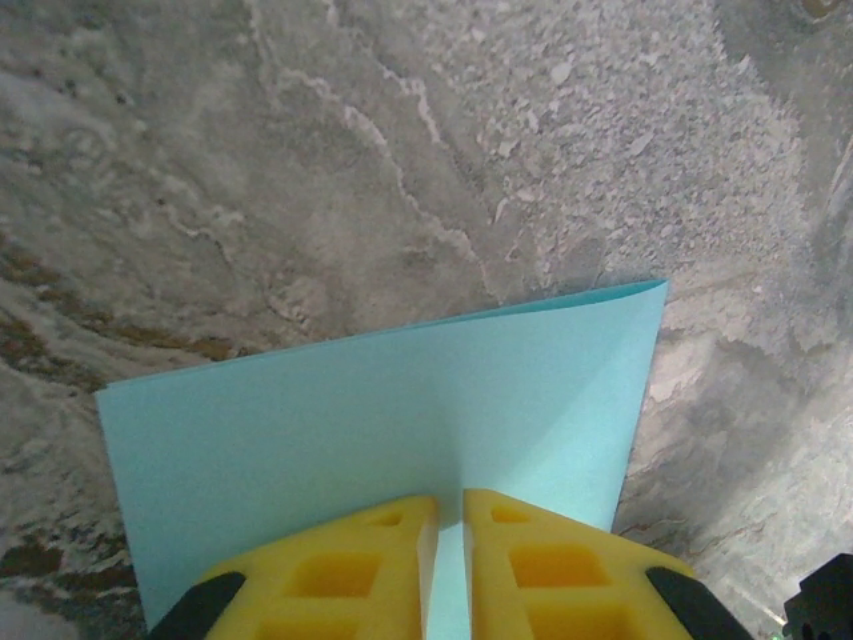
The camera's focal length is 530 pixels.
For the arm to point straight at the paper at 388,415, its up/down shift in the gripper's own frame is 1 inch up.
